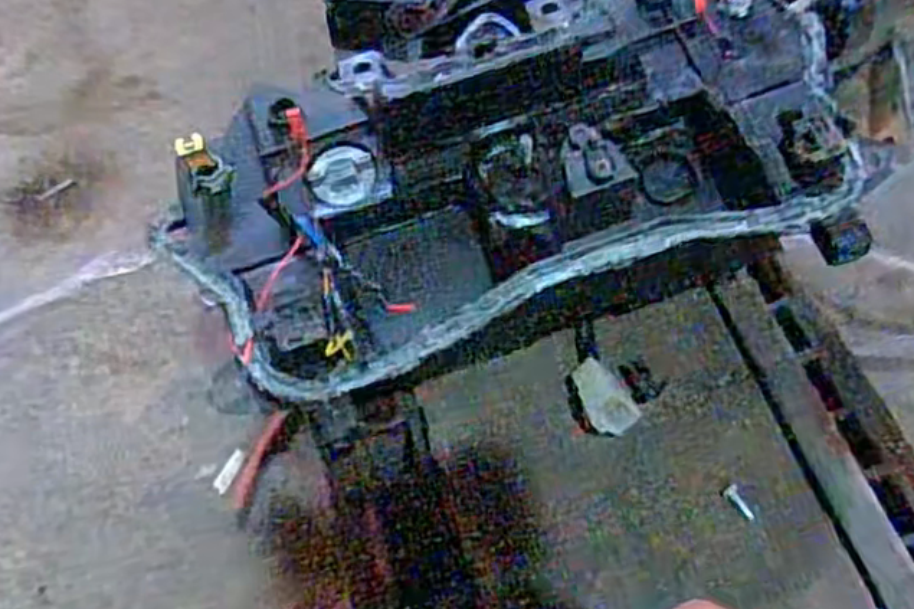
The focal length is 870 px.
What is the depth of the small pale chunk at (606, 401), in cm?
39.7
